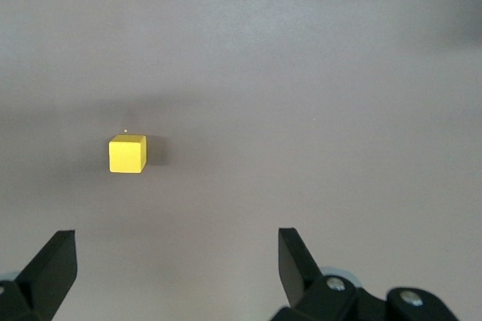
would 70 cm of forward travel leave the gripper short of the yellow block
Options: No | Yes
Answer:
No
Is the yellow block leftwards compared to the claw?
Options: Yes | No
Answer:
Yes
